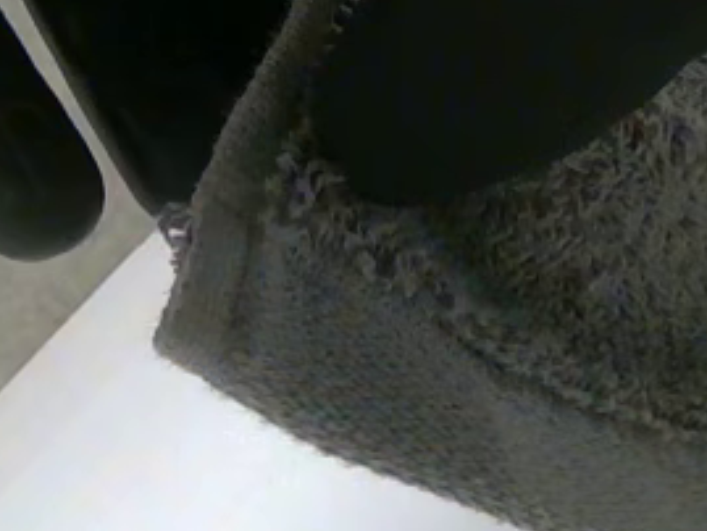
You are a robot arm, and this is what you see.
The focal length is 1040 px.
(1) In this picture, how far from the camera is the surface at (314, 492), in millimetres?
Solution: 347 millimetres
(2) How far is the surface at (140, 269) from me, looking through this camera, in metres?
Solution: 0.680 metres
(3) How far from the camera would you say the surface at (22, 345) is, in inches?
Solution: 27.9 inches
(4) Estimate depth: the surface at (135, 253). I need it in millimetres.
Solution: 717 millimetres
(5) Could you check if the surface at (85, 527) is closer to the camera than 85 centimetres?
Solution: Yes
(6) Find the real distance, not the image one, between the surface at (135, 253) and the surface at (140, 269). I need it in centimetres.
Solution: 4.0 centimetres
